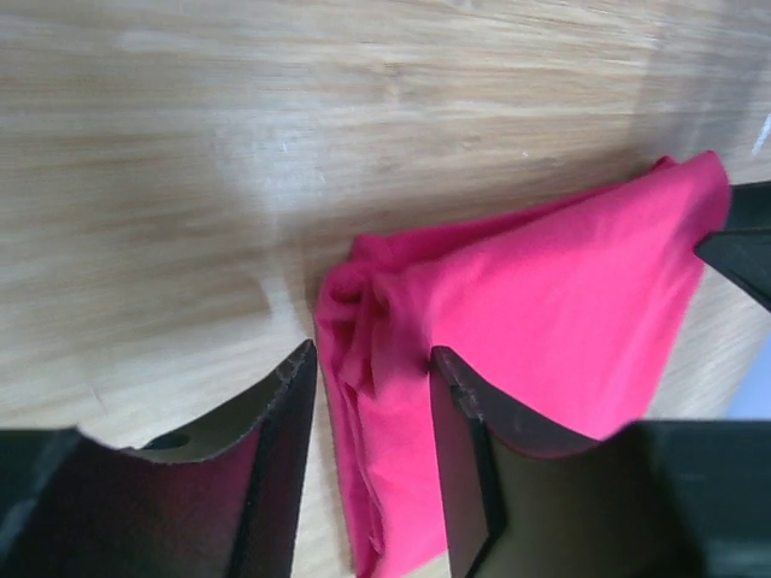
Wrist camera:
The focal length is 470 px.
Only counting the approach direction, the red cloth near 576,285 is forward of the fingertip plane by 46mm.
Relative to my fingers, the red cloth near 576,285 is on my right.
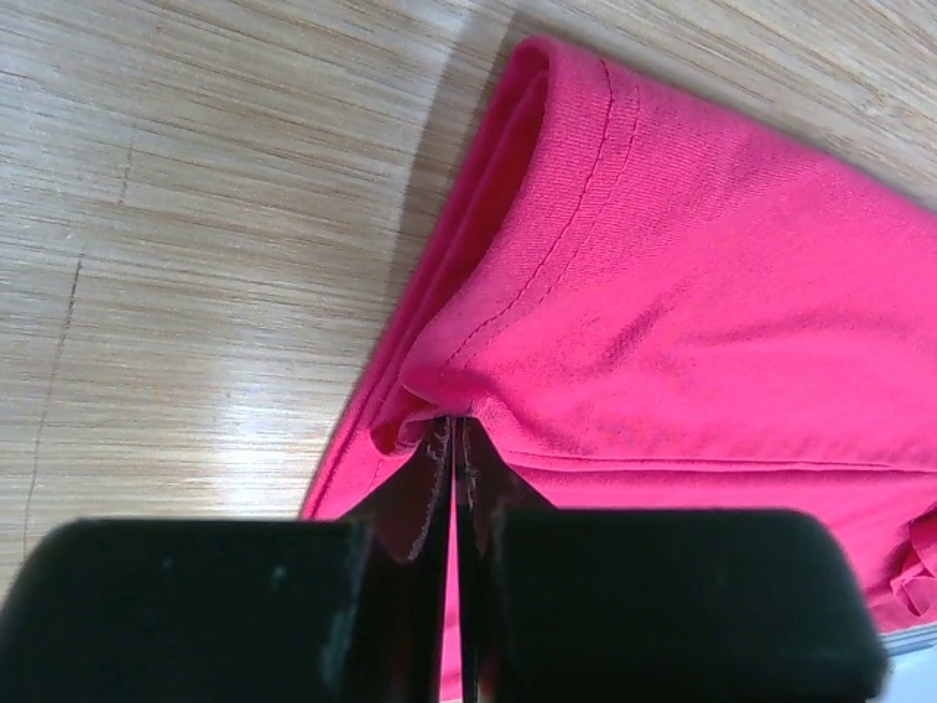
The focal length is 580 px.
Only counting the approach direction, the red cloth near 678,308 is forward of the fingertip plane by 29mm.
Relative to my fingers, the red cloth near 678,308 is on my right.
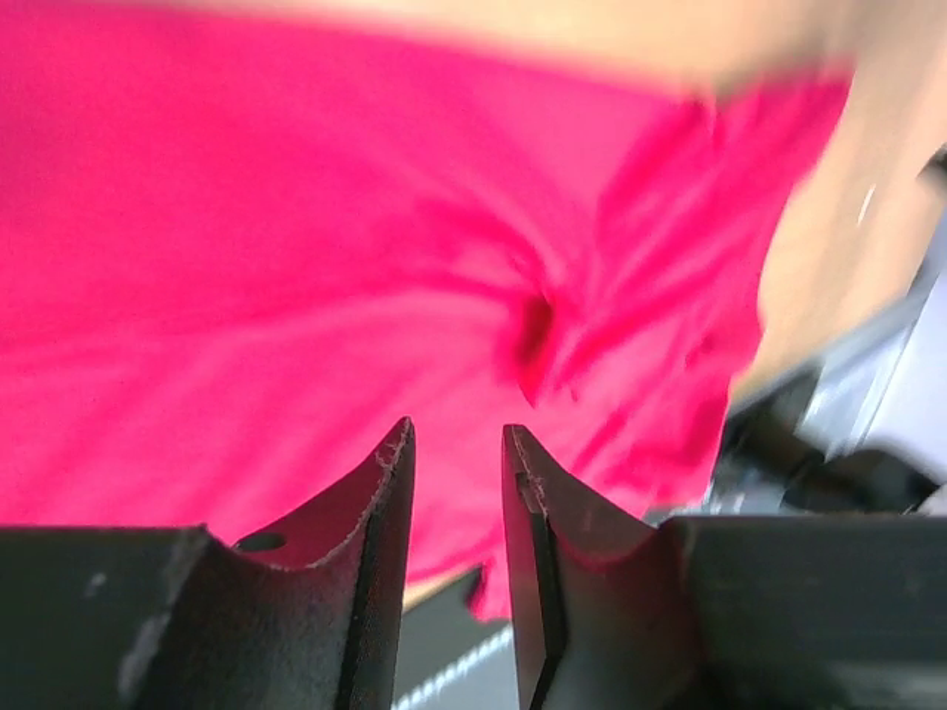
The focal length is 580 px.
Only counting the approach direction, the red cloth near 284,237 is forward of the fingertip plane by 98mm.
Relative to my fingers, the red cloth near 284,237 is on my left.
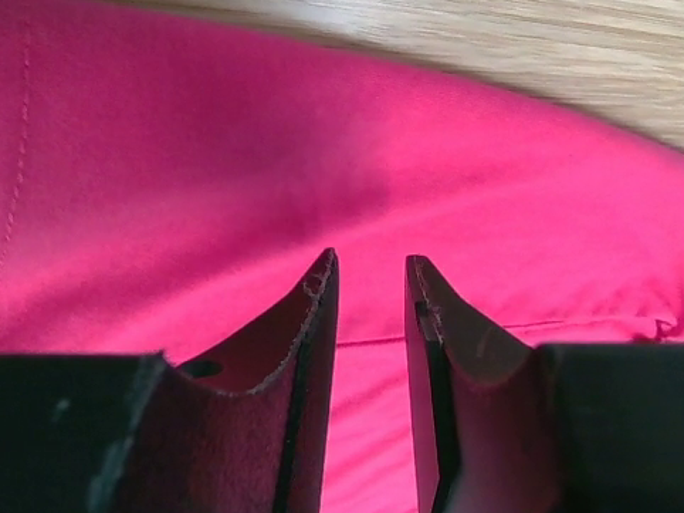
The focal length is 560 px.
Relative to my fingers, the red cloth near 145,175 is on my left.
